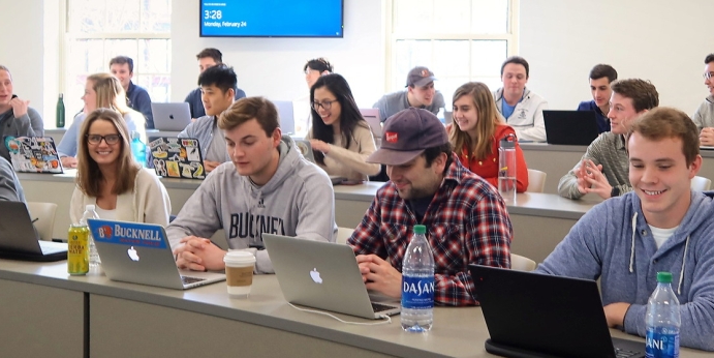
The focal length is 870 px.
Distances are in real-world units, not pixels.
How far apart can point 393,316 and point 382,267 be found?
170mm

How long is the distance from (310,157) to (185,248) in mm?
1919

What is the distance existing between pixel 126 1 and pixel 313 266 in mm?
7389

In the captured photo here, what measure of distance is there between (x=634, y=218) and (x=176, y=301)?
118 cm

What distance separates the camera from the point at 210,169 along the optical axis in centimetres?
482

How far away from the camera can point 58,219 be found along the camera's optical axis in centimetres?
491

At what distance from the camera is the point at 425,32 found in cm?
816

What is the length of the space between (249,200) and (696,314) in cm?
163

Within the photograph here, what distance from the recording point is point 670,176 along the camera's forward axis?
194 centimetres

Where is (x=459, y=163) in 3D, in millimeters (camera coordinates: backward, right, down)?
(-2438, 288, -42)

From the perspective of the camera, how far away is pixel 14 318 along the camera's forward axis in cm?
264

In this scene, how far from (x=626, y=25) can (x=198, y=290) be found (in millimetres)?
6068

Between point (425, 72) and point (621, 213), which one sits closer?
point (621, 213)

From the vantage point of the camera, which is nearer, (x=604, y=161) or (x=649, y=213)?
(x=649, y=213)

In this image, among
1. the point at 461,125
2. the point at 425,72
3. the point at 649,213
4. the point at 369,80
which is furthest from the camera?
the point at 369,80

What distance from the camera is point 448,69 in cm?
817

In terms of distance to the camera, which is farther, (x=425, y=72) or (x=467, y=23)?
(x=467, y=23)

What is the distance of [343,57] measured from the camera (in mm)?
8126

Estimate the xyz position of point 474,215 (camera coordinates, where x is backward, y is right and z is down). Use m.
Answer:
(-2.33, 0.32, 0.10)

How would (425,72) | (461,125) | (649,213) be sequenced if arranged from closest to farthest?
1. (649,213)
2. (461,125)
3. (425,72)

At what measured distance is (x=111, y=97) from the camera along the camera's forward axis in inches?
216

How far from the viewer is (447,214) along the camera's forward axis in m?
2.36

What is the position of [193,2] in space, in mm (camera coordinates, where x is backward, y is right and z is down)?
(-8441, -1527, -1667)
